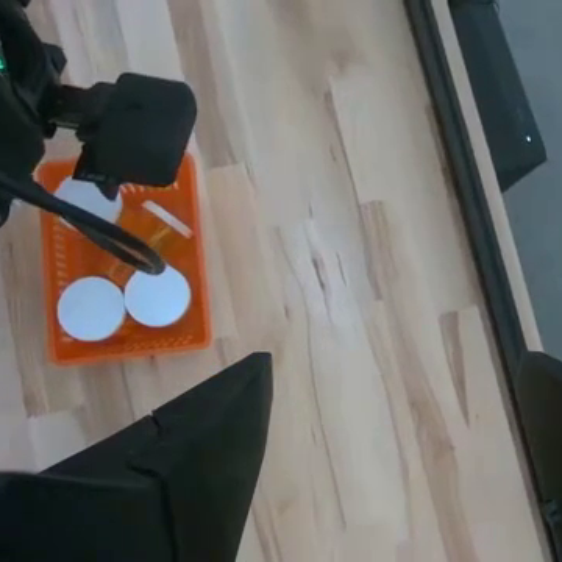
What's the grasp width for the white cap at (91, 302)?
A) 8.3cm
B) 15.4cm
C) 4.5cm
C
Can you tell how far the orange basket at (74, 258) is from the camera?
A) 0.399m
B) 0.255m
A
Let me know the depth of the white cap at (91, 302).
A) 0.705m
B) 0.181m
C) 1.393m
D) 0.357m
D
